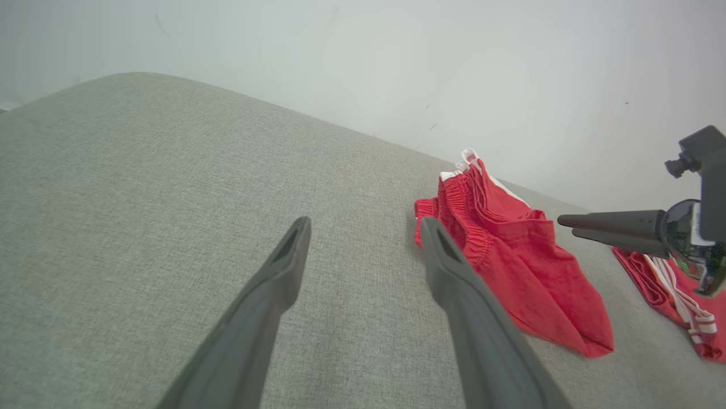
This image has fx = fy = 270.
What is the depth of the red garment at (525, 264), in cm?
22.3
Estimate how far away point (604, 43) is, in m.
0.491
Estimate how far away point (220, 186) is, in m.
0.233
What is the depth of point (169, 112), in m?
0.299
